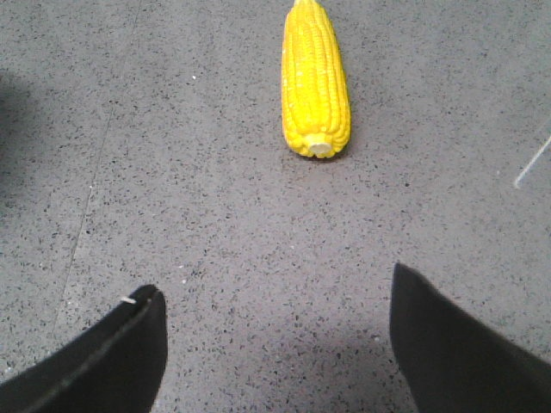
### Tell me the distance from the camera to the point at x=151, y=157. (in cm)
Approximately 33.4 centimeters.

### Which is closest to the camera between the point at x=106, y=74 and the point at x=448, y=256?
The point at x=448, y=256.

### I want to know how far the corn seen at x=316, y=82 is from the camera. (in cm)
Approximately 31.8 centimeters.

